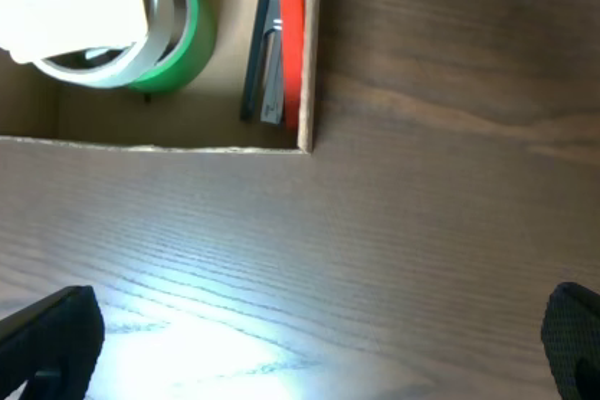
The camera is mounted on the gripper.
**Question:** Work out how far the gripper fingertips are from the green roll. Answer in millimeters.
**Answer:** It measures 240 millimetres.

